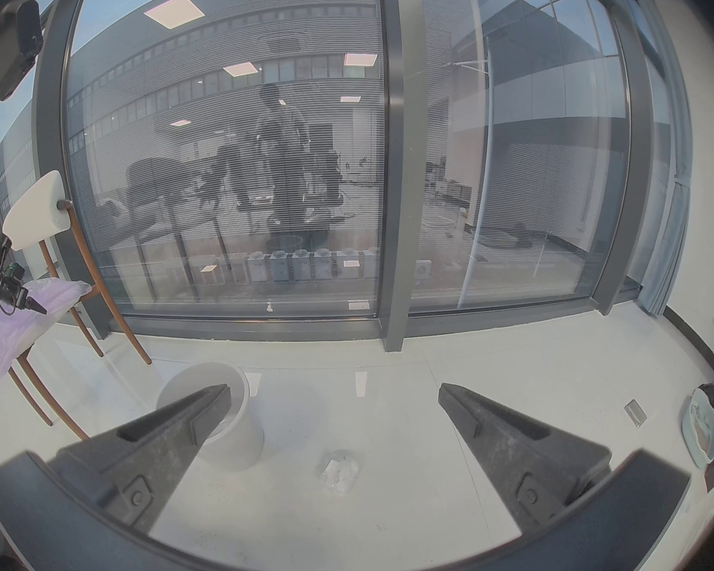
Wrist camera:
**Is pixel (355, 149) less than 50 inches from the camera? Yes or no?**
Yes

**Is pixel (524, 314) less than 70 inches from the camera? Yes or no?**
Yes

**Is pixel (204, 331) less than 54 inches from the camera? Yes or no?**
Yes

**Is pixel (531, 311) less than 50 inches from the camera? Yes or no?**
Yes

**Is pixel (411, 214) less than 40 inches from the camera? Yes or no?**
Yes

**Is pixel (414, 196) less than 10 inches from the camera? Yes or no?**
No

